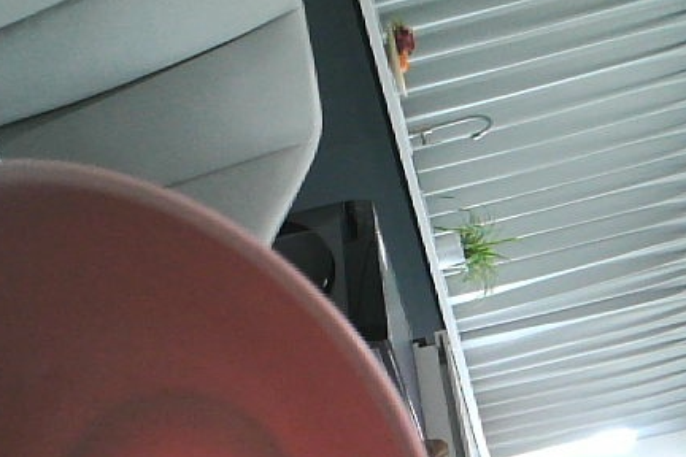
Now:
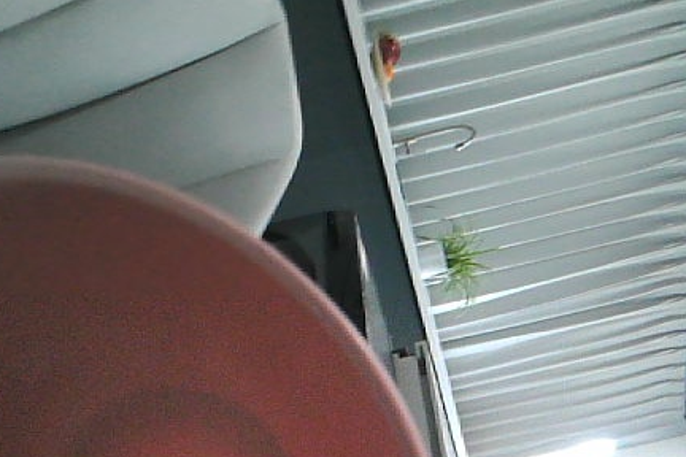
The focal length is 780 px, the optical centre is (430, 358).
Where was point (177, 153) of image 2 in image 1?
[193, 141]
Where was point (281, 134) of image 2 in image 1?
[300, 120]
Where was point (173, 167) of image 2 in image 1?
[190, 156]
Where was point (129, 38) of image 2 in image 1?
[145, 27]
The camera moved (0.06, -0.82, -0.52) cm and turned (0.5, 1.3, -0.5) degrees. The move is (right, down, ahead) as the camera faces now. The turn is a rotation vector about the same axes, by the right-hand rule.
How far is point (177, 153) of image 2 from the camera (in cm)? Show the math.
Match in image 1: (193, 141)
Lens distortion: small
Without the rotation = (193, 141) rotated by (-0.5, -1.3, 0.5) degrees = (176, 145)
Shift in y = 145 − 153 = -8 px, too small to triangulate
Depth by eye ≈ 100.7 cm
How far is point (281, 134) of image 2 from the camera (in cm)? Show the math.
Match in image 1: (300, 120)
Lens distortion: small
Without the rotation = (300, 120) rotated by (-0.5, -1.3, 0.5) degrees = (284, 125)
Shift in y = 125 − 134 = -9 px, too small to triangulate
Depth by eye ≈ 105.0 cm
